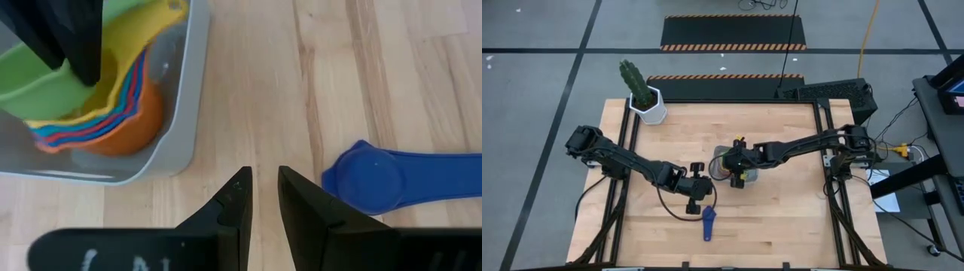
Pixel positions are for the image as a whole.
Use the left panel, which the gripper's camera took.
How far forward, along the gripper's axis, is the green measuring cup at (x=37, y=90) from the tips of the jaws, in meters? 0.028 meters
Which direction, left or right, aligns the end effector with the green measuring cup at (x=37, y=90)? left
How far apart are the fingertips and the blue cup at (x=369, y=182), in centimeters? 10.0 centimeters
